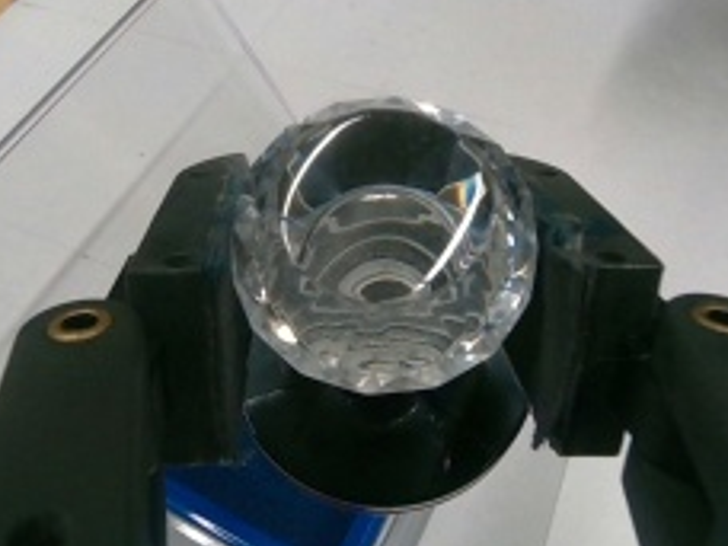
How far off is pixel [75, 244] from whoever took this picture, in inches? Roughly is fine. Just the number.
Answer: 8
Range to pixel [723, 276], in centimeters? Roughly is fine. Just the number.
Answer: 23
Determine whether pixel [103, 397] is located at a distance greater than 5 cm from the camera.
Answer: Yes
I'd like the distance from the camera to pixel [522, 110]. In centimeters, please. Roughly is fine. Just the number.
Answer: 28
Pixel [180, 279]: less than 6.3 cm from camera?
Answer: No
